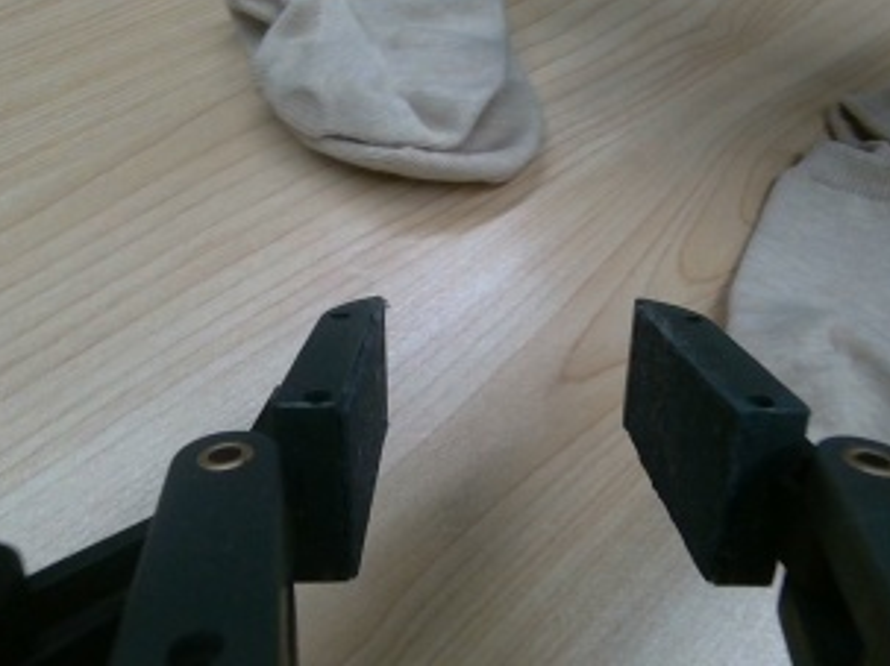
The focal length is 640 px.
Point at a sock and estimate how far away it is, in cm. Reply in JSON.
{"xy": [392, 80], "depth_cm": 16.8}
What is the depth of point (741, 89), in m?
0.209
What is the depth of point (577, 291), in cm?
16.2
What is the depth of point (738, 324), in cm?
15.8
